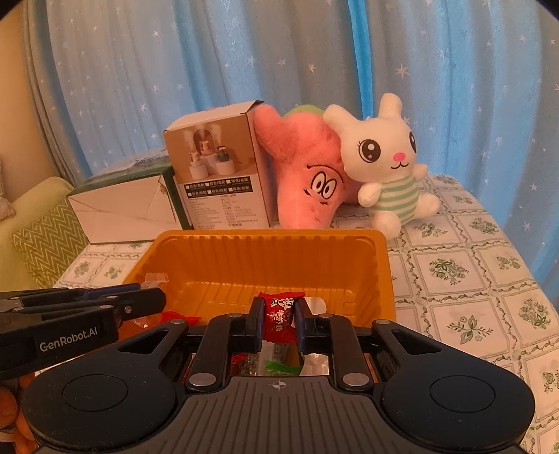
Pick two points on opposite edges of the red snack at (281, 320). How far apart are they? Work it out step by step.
Real size ≈ 2.7 cm
Edges: (281, 293), (281, 343)
Apparent size = 343 − 293 = 50 px
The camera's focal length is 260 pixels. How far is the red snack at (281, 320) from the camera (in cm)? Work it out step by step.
Depth = focal length × real size ÷ apparent size = 260 × 2.7 ÷ 50 = 14.0 cm
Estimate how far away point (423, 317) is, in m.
0.24
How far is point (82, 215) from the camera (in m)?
0.42
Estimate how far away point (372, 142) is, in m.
0.29
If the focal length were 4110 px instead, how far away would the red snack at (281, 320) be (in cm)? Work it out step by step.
Depth = focal length × real size ÷ apparent size = 4110 × 2.7 ÷ 50 = 221.9 cm
